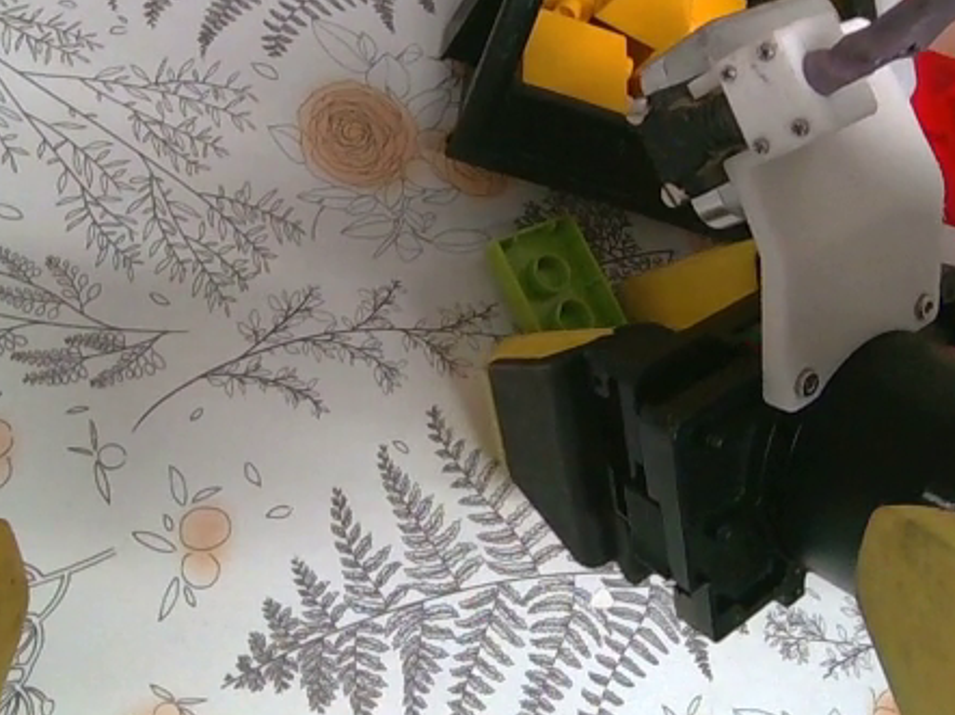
Q: lateral offset of the green lego @ (552,275) from the end effector's fingertips. Answer in inches.
right: 1.5

How far away along the pointing direction is the green lego @ (552,275) from the gripper fingertips (inches)?
6.7

